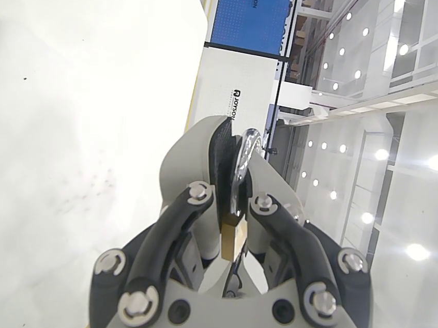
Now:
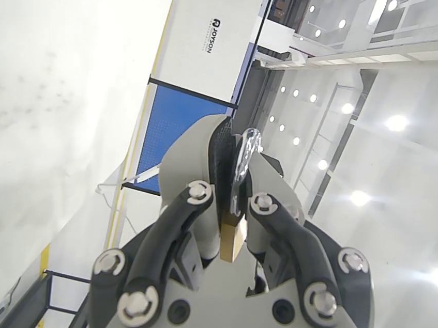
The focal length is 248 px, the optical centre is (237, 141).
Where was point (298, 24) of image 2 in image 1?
[315, 81]
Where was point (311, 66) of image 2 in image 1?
[334, 118]
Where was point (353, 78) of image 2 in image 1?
[381, 123]
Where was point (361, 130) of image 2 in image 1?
[402, 176]
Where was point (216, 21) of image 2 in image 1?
[236, 91]
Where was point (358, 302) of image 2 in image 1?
on the gripper
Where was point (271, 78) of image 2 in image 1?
[297, 134]
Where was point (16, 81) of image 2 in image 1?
[76, 175]
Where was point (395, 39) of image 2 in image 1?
[415, 80]
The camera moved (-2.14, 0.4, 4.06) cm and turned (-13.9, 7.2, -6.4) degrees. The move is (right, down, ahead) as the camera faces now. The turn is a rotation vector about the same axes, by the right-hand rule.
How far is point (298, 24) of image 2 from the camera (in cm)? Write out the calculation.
Same point in image 1: (315, 81)
Lens distortion: small
Without the rotation = (315, 81) rotated by (13.9, -7.2, 6.4) degrees = (297, 24)
Parallax in x = 297 - 298 = -1 px, too small to triangulate
Estimated depth ≈ 660.1 cm
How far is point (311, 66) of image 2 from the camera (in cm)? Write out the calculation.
Same point in image 1: (334, 118)
Lens distortion: small
Without the rotation = (334, 118) rotated by (13.9, -7.2, 6.4) degrees = (308, 67)
Parallax in x = 308 - 311 = -3 px, too small to triangulate
Estimated depth ≈ 640.4 cm
